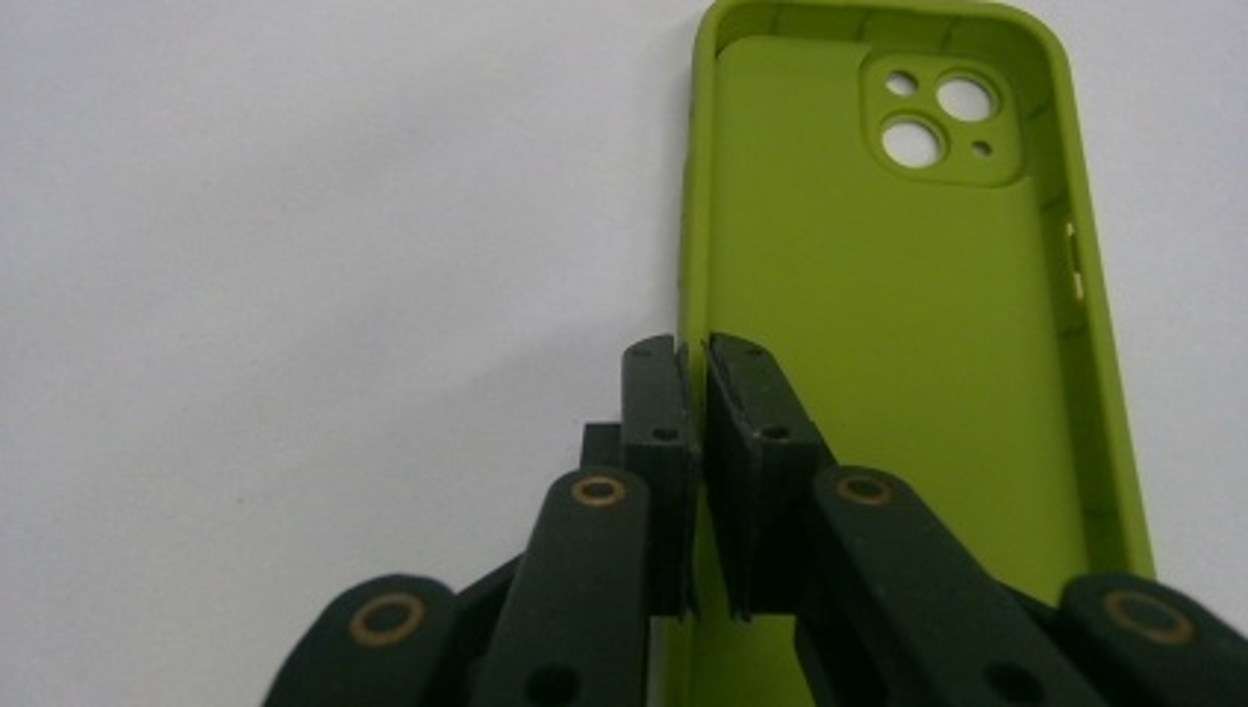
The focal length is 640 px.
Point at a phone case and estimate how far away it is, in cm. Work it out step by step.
Pixel: (908, 275)
Edge pixels: (685, 335), (1100, 265)
Apparent size = sqrt((1100 - 685)^2 + (335 - 265)^2) = 421 px
Actual size: about 7.2 cm
Depth = focal length * actual size / apparent size = 640 * 7.2 / 421 = 10.9 cm
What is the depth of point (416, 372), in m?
0.116
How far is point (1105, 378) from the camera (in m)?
0.101
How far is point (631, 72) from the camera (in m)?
0.140
